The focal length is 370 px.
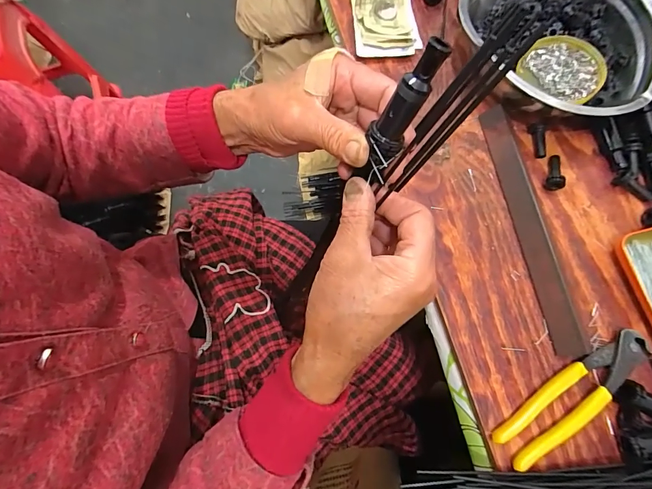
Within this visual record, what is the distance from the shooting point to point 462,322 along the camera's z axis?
354 millimetres

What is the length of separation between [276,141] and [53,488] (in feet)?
0.756

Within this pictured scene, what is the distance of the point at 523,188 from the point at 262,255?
34.1 cm

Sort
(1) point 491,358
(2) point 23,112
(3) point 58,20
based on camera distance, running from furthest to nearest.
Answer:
(3) point 58,20, (1) point 491,358, (2) point 23,112

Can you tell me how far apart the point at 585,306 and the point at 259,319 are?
1.142ft

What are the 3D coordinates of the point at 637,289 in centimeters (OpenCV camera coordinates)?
(30.8, 4.5, 36.2)

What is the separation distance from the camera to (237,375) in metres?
0.424

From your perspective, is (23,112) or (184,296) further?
(184,296)

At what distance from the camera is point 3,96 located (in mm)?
268

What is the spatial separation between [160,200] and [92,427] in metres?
1.137

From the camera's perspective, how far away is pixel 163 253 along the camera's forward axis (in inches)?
17.90

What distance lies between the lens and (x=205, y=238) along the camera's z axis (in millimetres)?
474

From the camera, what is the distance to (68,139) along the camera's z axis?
1.011 feet

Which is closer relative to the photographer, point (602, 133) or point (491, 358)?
point (491, 358)

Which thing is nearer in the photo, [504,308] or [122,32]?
[504,308]

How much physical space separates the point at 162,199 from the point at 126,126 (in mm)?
1004

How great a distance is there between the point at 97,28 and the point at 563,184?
6.480ft

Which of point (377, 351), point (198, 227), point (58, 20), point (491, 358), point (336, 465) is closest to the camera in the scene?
point (491, 358)

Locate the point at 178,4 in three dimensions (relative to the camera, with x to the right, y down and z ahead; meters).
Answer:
(-0.667, -1.089, 1.657)

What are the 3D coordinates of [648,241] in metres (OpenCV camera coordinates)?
(0.326, -0.003, 0.370)

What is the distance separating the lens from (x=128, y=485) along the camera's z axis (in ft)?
0.690

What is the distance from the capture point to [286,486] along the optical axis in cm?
24.1

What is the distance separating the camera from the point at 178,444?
1.231ft
